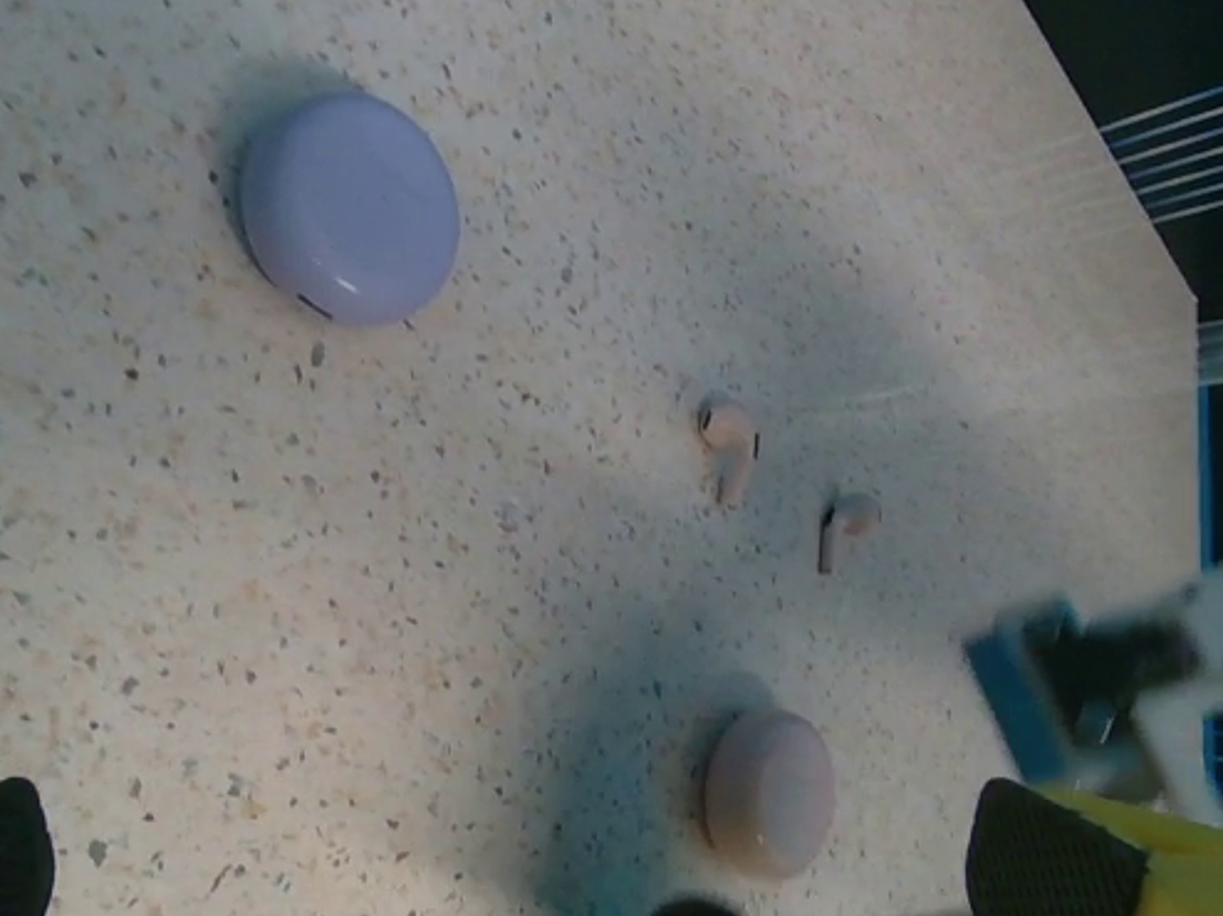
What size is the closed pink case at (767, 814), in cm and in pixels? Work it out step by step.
Real size ≈ 4.8 cm
Edges: (767, 706), (767, 880)
Apparent size = 880 - 706 = 174 px
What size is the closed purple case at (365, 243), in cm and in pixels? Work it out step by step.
Real size ≈ 4.7 cm
Edges: (292, 108), (405, 317)
Apparent size = √((405 - 292)² + (317 - 108)²) = 238 px
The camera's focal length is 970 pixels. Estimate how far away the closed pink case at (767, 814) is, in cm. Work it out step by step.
Distance = focal length · real size / apparent size = 970 · 4.8 / 174 = 26.8 cm
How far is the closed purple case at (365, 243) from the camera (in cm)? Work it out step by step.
Distance = focal length · real size / apparent size = 970 · 4.7 / 238 = 19.2 cm
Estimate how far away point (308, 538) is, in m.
0.202
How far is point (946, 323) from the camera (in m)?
0.429
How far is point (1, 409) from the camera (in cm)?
16.5
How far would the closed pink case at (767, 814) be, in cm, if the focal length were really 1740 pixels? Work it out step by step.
Distance = focal length · real size / apparent size = 1740 · 4.8 / 174 = 48.0 cm
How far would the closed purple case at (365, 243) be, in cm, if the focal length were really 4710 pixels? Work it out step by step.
Distance = focal length · real size / apparent size = 4710 · 4.7 / 238 = 93.0 cm
